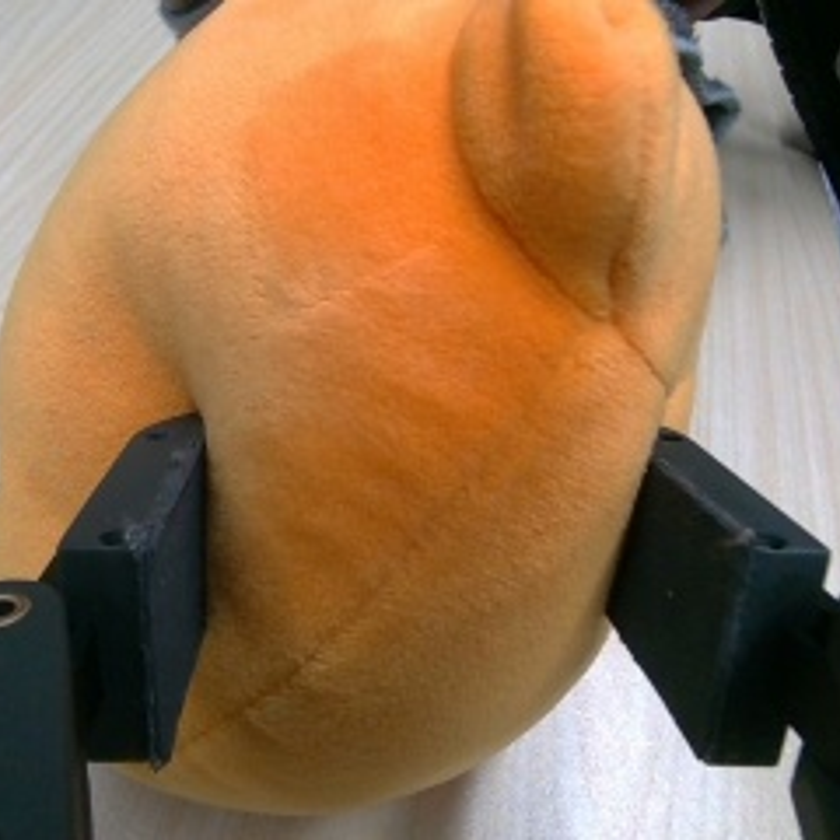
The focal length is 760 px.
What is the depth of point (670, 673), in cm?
8.1
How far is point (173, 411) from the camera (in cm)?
9.1
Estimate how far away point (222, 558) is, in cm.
8.7
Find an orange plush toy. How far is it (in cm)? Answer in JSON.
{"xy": [365, 351], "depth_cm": 7.6}
